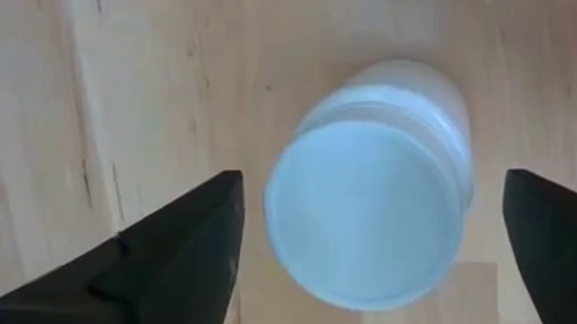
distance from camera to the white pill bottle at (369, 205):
88 mm
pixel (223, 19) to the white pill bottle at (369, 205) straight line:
96 mm
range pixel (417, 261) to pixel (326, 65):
81 mm
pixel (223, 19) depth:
162 mm
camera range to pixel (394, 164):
85 mm
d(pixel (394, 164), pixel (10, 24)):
161 mm
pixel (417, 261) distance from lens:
89 mm
